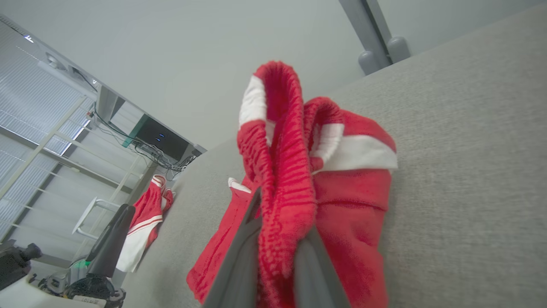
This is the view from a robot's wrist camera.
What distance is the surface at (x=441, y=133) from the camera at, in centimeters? 15.8 cm
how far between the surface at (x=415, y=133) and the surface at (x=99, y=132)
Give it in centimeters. 321.0 cm
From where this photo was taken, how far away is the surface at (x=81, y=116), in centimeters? 238.8 cm
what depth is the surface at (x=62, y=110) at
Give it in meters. 2.259 m
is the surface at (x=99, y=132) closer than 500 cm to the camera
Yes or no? Yes
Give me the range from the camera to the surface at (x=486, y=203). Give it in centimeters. 11.7 cm
